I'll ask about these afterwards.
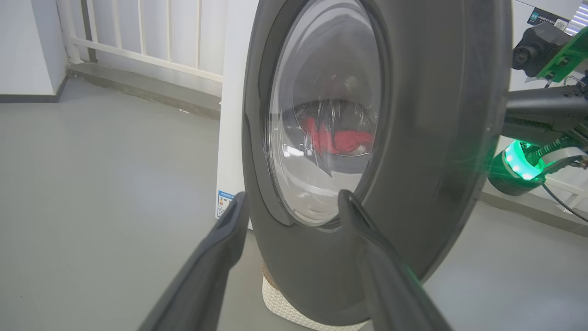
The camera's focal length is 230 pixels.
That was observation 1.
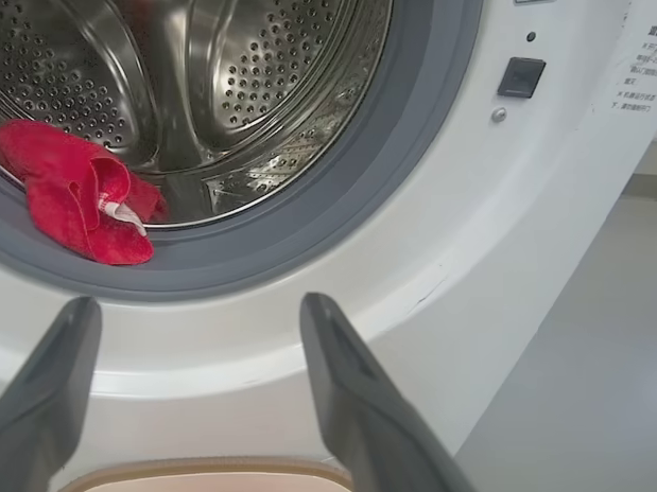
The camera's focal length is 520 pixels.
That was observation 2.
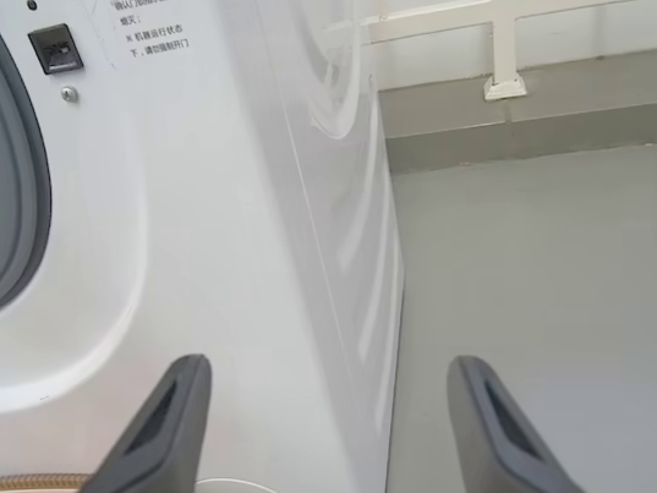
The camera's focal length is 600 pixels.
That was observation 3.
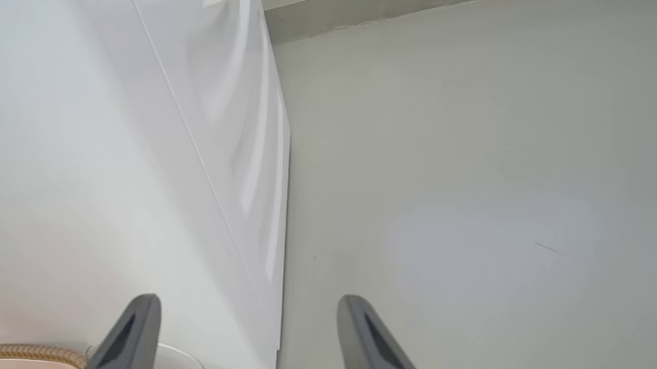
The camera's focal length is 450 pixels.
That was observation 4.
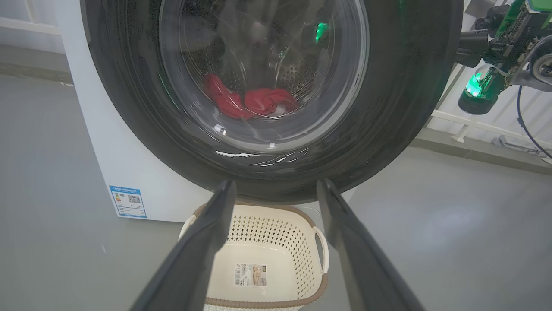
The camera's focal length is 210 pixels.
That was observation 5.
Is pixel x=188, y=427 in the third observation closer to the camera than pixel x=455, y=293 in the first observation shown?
Yes
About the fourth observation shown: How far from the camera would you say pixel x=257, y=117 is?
48.6 cm
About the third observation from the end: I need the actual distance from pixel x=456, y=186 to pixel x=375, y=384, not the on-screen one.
60.1 cm
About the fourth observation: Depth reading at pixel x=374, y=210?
59.5 cm
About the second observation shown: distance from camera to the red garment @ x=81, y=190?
30.9 cm
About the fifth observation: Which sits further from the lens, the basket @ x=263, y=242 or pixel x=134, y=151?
The basket @ x=263, y=242
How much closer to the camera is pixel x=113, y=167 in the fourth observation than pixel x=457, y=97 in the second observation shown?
11.0 cm
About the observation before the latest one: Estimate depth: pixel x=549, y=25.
86.2 cm
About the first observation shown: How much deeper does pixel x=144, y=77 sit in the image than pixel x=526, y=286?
42.6 cm
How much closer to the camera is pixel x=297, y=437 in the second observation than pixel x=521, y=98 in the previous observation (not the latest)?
30.0 cm
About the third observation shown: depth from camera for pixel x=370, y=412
51.6 cm
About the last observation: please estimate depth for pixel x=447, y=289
66.3 cm
